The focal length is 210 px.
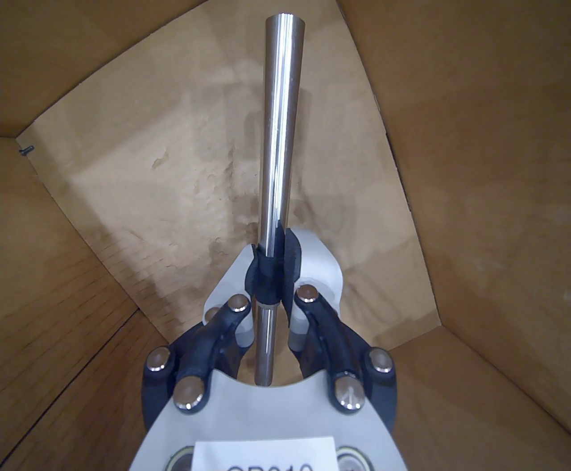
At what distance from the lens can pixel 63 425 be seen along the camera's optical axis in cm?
8.7

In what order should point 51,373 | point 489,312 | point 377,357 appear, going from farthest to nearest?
point 489,312
point 51,373
point 377,357

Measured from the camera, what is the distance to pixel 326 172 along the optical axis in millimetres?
149

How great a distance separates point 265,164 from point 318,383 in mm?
90

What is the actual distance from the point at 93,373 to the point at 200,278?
0.08m

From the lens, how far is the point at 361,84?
0.14m

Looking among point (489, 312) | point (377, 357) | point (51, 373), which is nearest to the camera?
point (377, 357)

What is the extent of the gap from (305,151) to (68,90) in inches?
6.24

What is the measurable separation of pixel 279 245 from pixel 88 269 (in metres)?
0.13

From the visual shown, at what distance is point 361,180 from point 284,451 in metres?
0.15

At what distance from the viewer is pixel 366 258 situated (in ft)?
0.56

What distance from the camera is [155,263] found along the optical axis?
0.16 meters

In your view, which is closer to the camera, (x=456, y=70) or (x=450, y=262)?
(x=456, y=70)

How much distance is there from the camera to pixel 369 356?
0.228 feet

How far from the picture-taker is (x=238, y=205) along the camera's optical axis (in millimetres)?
151

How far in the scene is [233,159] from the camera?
14.4 centimetres

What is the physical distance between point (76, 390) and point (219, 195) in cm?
13.1

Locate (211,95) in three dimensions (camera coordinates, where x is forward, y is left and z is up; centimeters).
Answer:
(13.7, 4.5, 9.0)

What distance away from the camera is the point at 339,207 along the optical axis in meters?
0.16

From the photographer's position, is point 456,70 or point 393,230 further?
point 393,230

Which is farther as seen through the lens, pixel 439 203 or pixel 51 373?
pixel 439 203

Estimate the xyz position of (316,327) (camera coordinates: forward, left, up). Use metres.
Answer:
(0.075, -0.013, -0.033)

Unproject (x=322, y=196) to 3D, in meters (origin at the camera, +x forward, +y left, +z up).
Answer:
(0.154, -0.031, 0.026)
